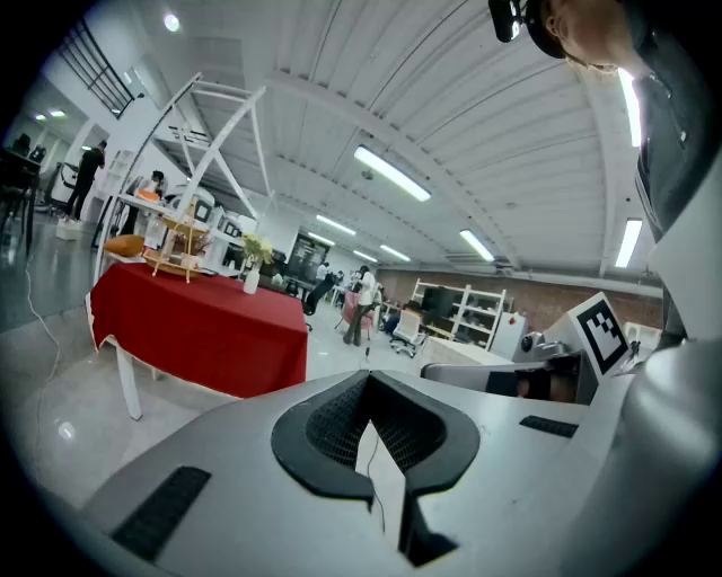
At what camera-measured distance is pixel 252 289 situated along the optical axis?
76.8 centimetres

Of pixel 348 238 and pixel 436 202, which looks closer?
pixel 436 202

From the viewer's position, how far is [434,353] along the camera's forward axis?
1.315 metres

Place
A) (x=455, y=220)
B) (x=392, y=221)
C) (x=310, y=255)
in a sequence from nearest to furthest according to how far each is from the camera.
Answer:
(x=455, y=220)
(x=392, y=221)
(x=310, y=255)

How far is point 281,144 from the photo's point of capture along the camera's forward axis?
92.59 inches

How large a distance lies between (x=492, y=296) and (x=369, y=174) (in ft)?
12.697

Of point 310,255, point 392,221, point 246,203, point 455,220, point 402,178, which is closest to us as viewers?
point 246,203

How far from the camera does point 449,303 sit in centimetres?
446.8

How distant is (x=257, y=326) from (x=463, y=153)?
8.501 ft

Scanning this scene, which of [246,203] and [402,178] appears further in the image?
[402,178]

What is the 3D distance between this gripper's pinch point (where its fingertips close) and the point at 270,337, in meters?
0.540

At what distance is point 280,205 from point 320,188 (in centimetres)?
193.9

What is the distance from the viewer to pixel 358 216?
4629mm

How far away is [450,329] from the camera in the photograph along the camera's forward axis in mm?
4231

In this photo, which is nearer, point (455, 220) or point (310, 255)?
point (455, 220)

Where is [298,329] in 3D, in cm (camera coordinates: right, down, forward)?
(-23.3, 15.1, 56.2)

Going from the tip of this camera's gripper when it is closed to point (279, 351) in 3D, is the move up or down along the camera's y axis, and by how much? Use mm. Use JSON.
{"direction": "down", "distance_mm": 173}

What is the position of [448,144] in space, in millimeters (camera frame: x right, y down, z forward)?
(992, -1697, 1568)

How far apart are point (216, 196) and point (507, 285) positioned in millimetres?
5905

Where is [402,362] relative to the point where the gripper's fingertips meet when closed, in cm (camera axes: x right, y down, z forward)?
(62.7, 126.1, 265.3)

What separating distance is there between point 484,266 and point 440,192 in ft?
8.531

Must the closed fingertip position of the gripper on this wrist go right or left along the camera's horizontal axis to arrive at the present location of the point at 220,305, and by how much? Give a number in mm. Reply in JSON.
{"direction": "left", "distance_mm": 486}

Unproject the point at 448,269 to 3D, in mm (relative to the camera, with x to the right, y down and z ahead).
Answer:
(2562, -510, 4947)

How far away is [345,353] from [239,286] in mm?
1917

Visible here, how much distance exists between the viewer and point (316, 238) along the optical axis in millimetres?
5060

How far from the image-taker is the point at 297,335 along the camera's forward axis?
0.556 m

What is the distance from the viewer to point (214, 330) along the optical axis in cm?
44.2
